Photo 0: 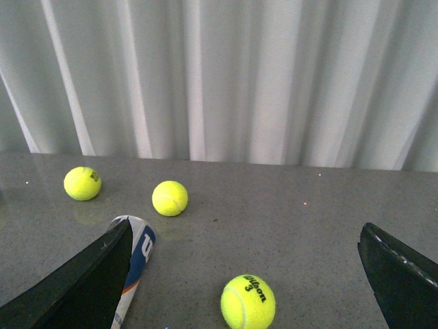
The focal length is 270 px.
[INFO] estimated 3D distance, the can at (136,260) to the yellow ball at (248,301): 16.7 centimetres
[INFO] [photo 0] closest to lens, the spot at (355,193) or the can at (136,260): the can at (136,260)
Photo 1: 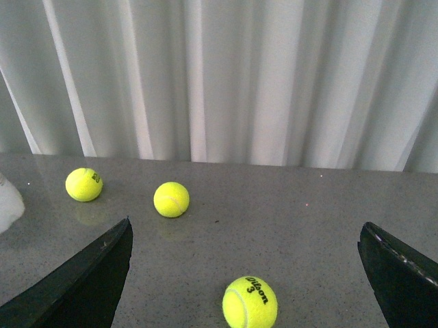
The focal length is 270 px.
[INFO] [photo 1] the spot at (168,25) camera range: 58.9 centimetres
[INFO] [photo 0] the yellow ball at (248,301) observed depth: 31.9 centimetres
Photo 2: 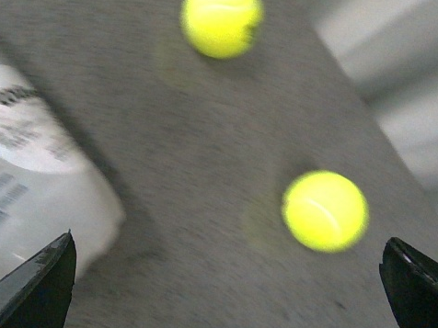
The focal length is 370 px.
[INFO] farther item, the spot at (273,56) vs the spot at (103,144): the spot at (273,56)
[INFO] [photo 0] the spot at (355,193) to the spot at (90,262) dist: 63.9 centimetres
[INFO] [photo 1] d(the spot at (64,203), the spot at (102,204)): 8.1 centimetres
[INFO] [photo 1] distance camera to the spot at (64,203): 56.2 centimetres
